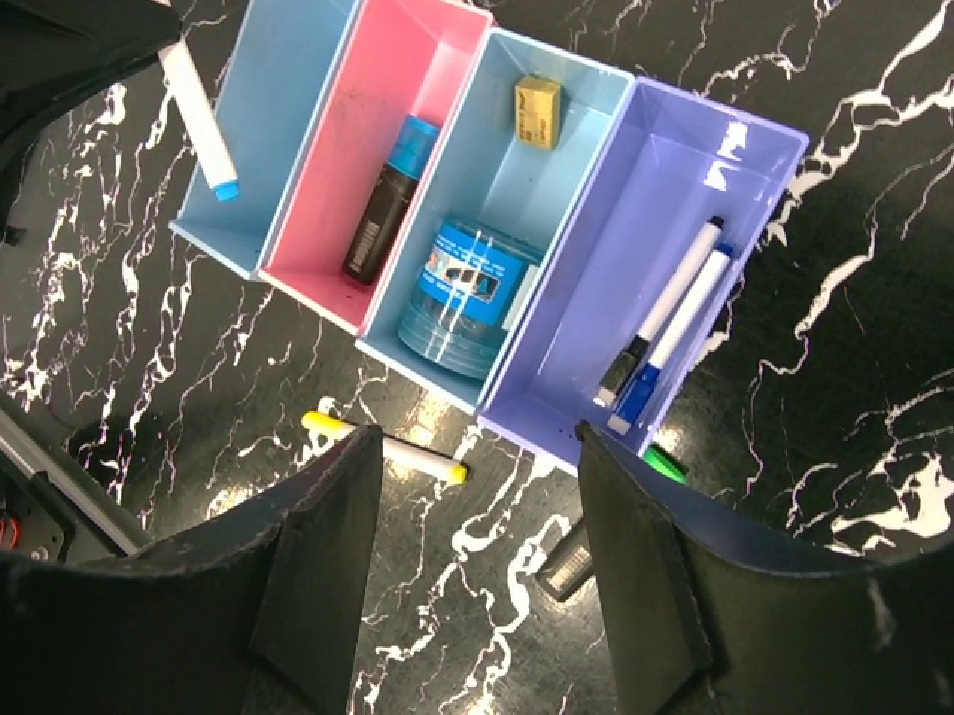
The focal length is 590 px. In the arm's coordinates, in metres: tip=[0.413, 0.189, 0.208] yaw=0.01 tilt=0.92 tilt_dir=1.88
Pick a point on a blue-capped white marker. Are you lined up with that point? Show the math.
Blue-capped white marker: pixel (637, 393)
Where the gripper would land if it went straight down: (602, 395)
Offset right in the image ≈ 0.019 m
Offset up in the image ≈ 0.001 m
Image right, in the arm's axes = (cos(yaw), sin(yaw)) = (cos(0.01), sin(0.01)) = (1.000, 0.010)
Image up, in the arm's axes = (-sin(yaw), cos(yaw)) = (-0.010, 1.000)
Move = offset right × image right + offset up × image up = 0.019 × (1.000, 0.010) + 0.001 × (-0.010, 1.000) = (0.019, 0.001) m
Goal = tip + move = (0.413, 0.189) + (0.019, 0.001) = (0.432, 0.190) m
Length of the move = √(0.019² + 0.001²) = 0.019 m
Lined up (within 0.02 m)? 0.019 < 0.02, so yes
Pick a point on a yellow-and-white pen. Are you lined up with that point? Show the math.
Yellow-and-white pen: pixel (441, 468)
Where the gripper would land if it went straight down: (602, 395)
Offset right in the image ≈ -0.101 m
Offset up in the image ≈ -0.048 m
Image right, in the arm's axes = (cos(yaw), sin(yaw)) = (cos(0.01), sin(0.01)) = (1.000, 0.010)
Image up, in the arm's axes = (-sin(yaw), cos(yaw)) = (-0.010, 1.000)
Move = offset right × image right + offset up × image up = -0.101 × (1.000, 0.010) + (-0.048) × (-0.010, 1.000) = (-0.101, -0.049) m
Goal = tip + move = (0.413, 0.189) + (-0.101, -0.049) = (0.312, 0.140) m
Length of the move = √((-0.101)² + (-0.049)²) = 0.112 m
Lined up (within 0.02 m)? 0.112 ≥ 0.02, so no
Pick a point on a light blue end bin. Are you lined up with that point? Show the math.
Light blue end bin: pixel (292, 40)
Where the gripper would land if it went straight down: (602, 395)
Offset right in the image ≈ -0.178 m
Offset up in the image ≈ 0.214 m
Image right, in the arm's axes = (cos(yaw), sin(yaw)) = (cos(0.01), sin(0.01)) = (1.000, 0.010)
Image up, in the arm's axes = (-sin(yaw), cos(yaw)) = (-0.010, 1.000)
Move = offset right × image right + offset up × image up = -0.178 × (1.000, 0.010) + 0.214 × (-0.010, 1.000) = (-0.180, 0.212) m
Goal = tip + move = (0.413, 0.189) + (-0.180, 0.212) = (0.233, 0.401) m
Length of the move = √((-0.180)² + 0.212²) = 0.278 m
Lined up (within 0.02 m)? 0.278 ≥ 0.02, so no
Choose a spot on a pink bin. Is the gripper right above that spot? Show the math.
Pink bin: pixel (412, 51)
Where the gripper would land if it went straight down: (602, 395)
Offset right in the image ≈ -0.104 m
Offset up in the image ≈ 0.199 m
Image right, in the arm's axes = (cos(yaw), sin(yaw)) = (cos(0.01), sin(0.01)) = (1.000, 0.010)
Image up, in the arm's axes = (-sin(yaw), cos(yaw)) = (-0.010, 1.000)
Move = offset right × image right + offset up × image up = -0.104 × (1.000, 0.010) + 0.199 × (-0.010, 1.000) = (-0.106, 0.198) m
Goal = tip + move = (0.413, 0.189) + (-0.106, 0.198) = (0.307, 0.387) m
Length of the move = √((-0.106)² + 0.198²) = 0.225 m
Lined up (within 0.02 m)? 0.225 ≥ 0.02, so no
